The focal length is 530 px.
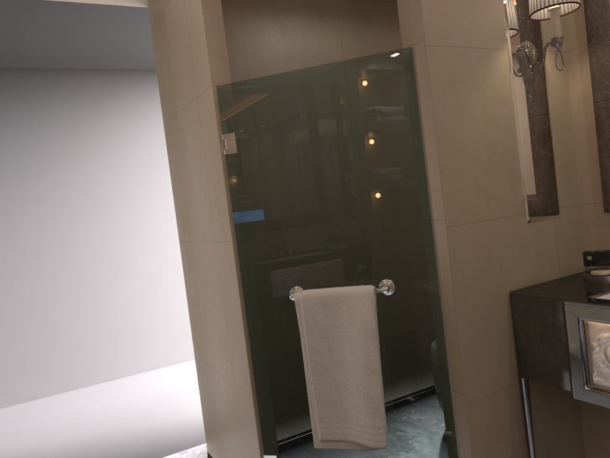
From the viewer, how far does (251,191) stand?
555 cm

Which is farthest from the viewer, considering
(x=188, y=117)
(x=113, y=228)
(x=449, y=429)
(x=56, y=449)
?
(x=113, y=228)

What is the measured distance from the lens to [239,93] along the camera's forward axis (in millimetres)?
5656

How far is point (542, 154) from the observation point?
2119 millimetres

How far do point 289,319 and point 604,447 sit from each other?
3410mm

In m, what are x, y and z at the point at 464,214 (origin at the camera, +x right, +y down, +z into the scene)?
(0.58, -0.05, 1.91)

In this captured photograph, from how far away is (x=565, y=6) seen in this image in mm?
2012

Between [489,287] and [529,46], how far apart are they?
0.95 m

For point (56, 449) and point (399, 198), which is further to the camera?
point (399, 198)

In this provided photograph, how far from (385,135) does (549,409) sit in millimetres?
3638

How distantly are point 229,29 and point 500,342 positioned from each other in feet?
6.79

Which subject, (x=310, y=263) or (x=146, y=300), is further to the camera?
(x=310, y=263)

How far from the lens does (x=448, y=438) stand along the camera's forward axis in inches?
158

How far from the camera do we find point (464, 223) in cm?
191

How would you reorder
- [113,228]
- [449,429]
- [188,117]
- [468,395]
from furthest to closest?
1. [113,228]
2. [449,429]
3. [188,117]
4. [468,395]

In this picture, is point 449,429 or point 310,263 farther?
point 310,263

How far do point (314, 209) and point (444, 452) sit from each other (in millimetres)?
2520

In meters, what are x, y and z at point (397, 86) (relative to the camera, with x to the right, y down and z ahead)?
(0.93, -1.45, 5.37)

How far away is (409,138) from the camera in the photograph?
5290 millimetres

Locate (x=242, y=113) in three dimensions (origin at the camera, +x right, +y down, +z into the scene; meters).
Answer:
(-0.67, -1.24, 5.64)

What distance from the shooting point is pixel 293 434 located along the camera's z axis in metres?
5.03

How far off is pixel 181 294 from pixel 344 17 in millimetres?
2835

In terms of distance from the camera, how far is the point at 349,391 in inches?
77.2
